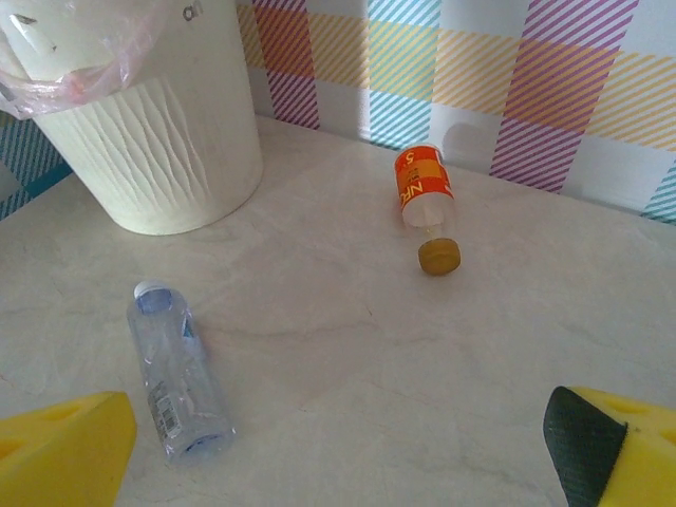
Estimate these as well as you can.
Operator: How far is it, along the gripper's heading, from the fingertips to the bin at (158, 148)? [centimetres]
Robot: 35.3 centimetres
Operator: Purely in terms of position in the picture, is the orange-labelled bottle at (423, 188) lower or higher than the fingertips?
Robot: higher
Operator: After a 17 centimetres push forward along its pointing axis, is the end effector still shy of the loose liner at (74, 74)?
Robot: yes
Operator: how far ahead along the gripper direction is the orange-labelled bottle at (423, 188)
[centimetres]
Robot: 35.9 centimetres
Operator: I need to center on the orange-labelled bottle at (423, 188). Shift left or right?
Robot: right
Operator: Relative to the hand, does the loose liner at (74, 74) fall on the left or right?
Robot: left
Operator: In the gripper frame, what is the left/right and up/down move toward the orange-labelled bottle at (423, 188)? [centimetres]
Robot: right by 9.2 centimetres, then down by 5.9 centimetres
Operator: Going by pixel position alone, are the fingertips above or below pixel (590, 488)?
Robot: above
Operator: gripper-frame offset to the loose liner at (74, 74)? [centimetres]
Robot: left by 21.6 centimetres, then up by 5.6 centimetres, then forward by 30.1 centimetres
